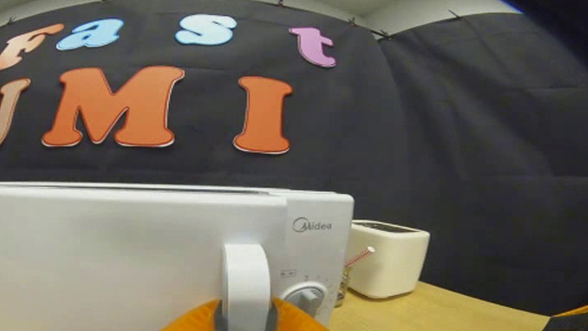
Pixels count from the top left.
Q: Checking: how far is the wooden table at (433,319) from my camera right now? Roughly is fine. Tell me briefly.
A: 12 inches.
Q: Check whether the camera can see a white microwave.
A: Yes.
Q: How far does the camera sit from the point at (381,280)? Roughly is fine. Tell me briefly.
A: Maybe 15 inches.
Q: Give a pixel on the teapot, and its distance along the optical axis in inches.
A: I can't see the teapot here.
